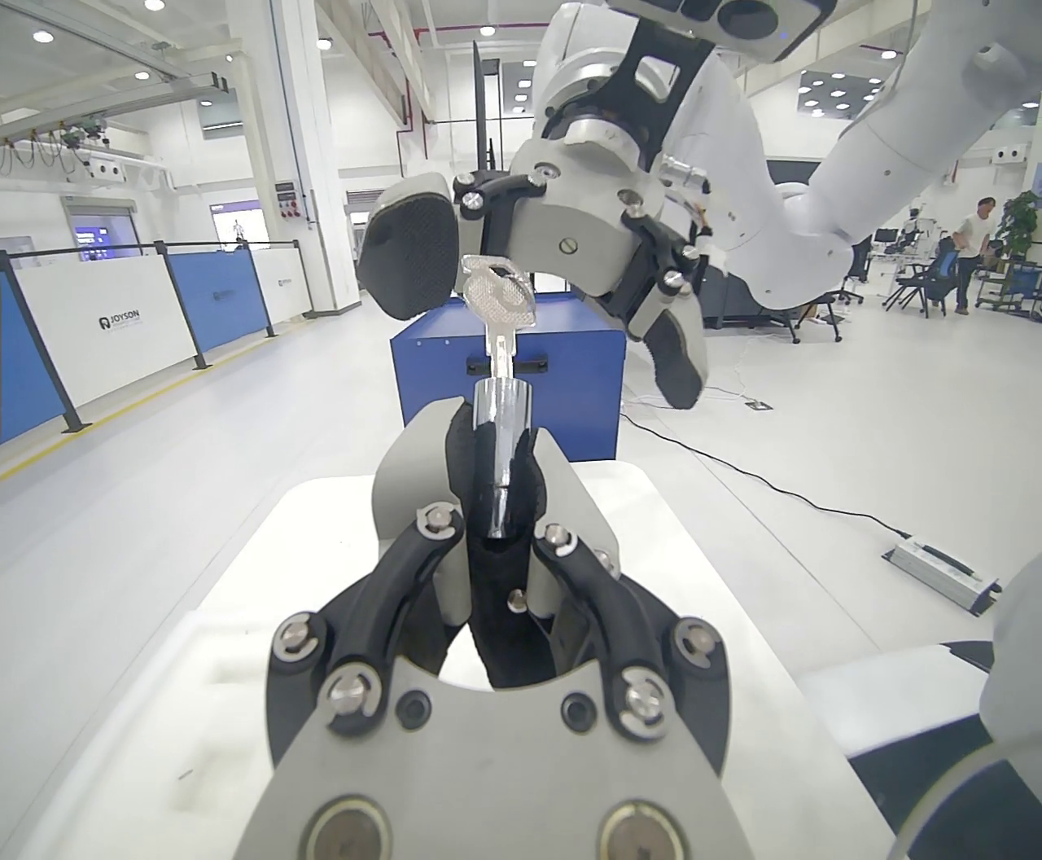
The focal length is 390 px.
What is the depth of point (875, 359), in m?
3.027
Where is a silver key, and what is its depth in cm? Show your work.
Location: (497, 291)
Edge pixels: (481, 319), (534, 300)
Size in the image = sqrt((534 - 481)^2 + (319 - 300)^2) = 56 px
Real size ≈ 2.1 cm
Depth = focal length * real size / size in the image = 390 * 2.1 / 56 = 14.6 cm
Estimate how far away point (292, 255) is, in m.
5.548
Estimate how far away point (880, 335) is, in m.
3.623
